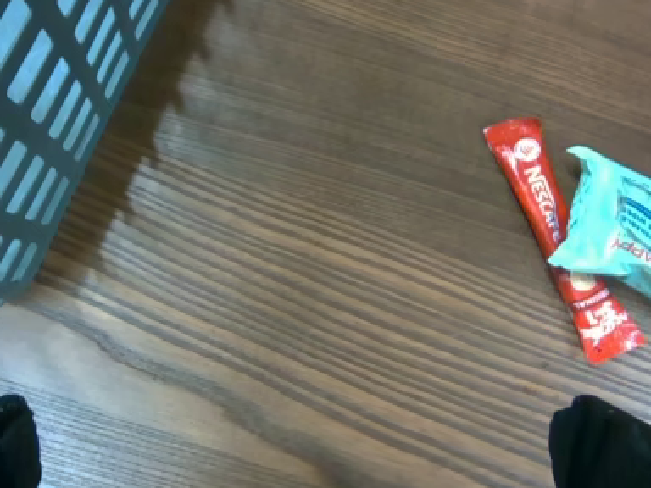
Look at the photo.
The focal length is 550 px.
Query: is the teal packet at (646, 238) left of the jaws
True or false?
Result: false
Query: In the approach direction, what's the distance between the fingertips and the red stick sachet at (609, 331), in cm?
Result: 18.9
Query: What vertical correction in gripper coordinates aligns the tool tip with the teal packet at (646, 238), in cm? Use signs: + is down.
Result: +6.5
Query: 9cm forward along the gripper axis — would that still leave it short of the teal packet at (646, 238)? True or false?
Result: true
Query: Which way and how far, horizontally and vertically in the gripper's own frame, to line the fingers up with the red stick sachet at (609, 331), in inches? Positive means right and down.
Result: [+7.0, +4.7]
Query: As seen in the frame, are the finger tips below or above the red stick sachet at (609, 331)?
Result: below
